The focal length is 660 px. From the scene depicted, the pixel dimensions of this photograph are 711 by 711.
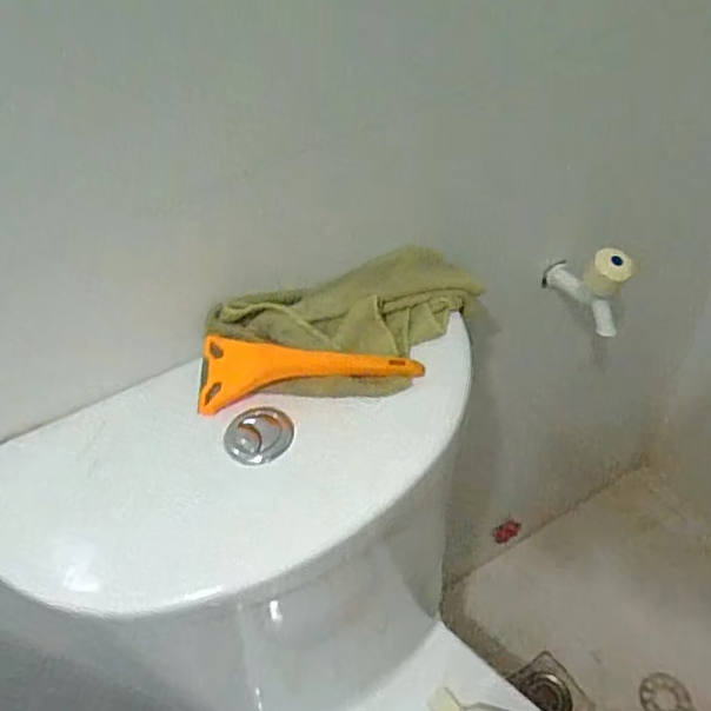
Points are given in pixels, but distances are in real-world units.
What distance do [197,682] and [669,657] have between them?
734mm

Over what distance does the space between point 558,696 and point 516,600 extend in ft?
0.48

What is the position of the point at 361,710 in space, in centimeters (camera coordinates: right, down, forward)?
(0.7, 37.4, 69.2)

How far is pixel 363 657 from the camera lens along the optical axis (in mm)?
725

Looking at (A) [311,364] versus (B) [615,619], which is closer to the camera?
(A) [311,364]

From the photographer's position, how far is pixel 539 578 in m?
1.05

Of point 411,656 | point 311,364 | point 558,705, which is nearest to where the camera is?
point 311,364

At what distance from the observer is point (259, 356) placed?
0.47 metres

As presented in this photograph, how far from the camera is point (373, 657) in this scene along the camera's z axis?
0.73m

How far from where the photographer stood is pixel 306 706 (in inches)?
27.20

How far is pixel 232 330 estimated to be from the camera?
48.7cm

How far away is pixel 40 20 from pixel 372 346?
0.30m

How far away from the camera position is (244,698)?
685mm

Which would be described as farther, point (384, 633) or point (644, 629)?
point (644, 629)

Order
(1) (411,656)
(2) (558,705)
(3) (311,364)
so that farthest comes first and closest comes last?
1. (2) (558,705)
2. (1) (411,656)
3. (3) (311,364)

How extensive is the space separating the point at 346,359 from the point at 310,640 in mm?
408

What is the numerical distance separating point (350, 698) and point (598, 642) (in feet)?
1.66

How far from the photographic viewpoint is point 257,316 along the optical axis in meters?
0.49

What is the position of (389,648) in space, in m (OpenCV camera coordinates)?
(0.037, 0.326, 0.731)

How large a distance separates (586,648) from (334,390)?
78.7 cm

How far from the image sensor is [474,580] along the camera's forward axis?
3.436 ft

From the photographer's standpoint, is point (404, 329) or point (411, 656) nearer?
point (404, 329)

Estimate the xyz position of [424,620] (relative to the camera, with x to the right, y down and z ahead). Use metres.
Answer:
(0.078, 0.301, 0.744)
